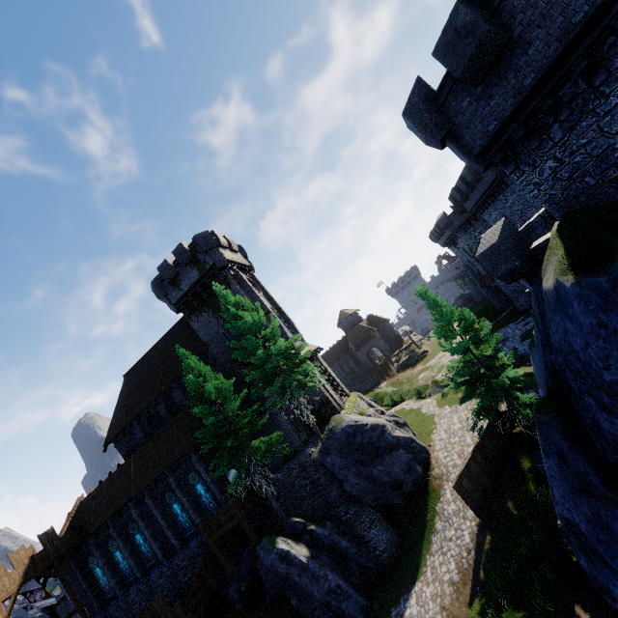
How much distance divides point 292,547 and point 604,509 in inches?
622

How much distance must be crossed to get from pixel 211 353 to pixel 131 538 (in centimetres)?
1738

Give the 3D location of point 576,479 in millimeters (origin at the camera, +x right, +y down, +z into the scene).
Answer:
(8665, 5511, 9992)

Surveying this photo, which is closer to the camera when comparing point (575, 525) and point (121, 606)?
point (575, 525)

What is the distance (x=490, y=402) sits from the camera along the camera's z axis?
1800cm

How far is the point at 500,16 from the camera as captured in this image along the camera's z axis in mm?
8391

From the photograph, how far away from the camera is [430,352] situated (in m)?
57.1

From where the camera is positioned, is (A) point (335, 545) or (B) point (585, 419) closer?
(B) point (585, 419)

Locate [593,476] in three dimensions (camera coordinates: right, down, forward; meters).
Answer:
(8.76, 5.16, 9.52)

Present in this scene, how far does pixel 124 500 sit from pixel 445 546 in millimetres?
25913

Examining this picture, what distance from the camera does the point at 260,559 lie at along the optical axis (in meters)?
19.9

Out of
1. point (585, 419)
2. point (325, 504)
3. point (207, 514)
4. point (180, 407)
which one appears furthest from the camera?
point (180, 407)

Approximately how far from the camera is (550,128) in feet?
30.6

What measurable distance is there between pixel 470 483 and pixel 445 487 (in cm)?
293

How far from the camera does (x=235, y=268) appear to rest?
29.0 meters

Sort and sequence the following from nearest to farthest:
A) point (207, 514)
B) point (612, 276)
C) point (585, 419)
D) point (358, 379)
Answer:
1. point (612, 276)
2. point (585, 419)
3. point (207, 514)
4. point (358, 379)

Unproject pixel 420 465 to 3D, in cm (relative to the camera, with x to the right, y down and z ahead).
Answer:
(748, 1053, 2073)

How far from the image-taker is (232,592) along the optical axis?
2203 centimetres

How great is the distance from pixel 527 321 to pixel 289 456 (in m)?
32.7

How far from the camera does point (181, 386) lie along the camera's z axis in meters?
29.2

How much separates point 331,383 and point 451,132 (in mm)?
21447

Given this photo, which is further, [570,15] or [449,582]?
[449,582]

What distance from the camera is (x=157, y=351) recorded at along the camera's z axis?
107 feet
